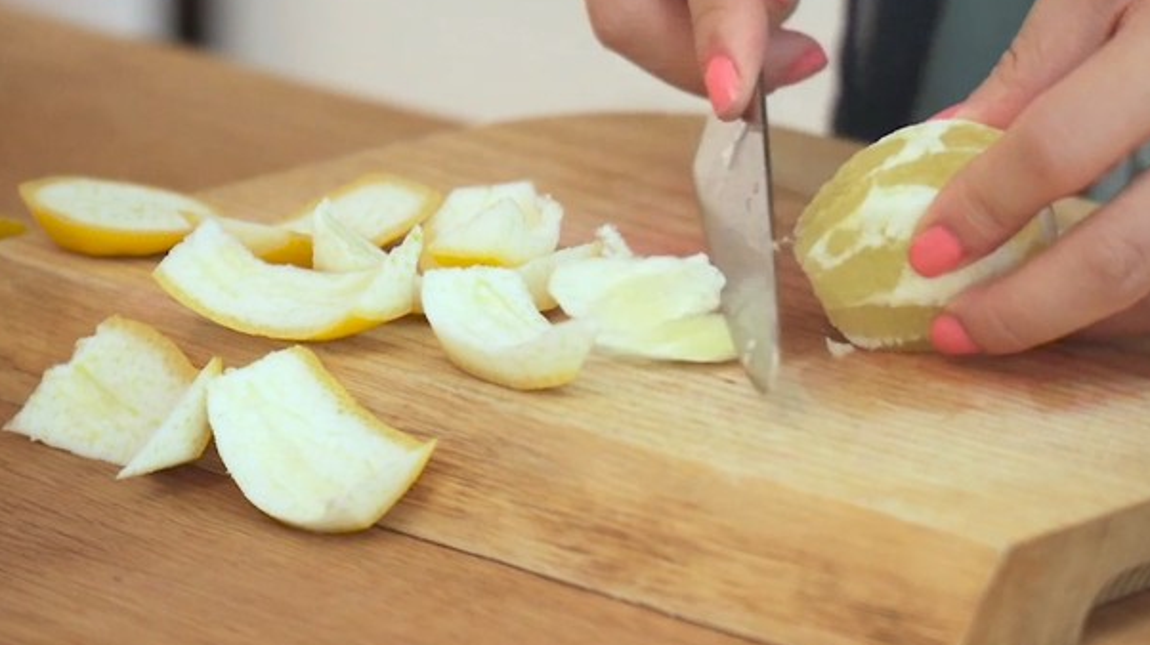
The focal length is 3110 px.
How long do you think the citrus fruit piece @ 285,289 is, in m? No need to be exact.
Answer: approx. 0.06 m
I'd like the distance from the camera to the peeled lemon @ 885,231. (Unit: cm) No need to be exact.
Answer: approx. 70 cm
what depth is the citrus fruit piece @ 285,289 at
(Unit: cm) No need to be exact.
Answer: approx. 71 cm
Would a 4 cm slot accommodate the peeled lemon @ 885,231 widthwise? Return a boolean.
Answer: false
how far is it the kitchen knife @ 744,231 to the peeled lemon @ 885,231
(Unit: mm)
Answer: approx. 32 mm
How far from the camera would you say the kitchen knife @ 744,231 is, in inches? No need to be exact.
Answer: approx. 28 in
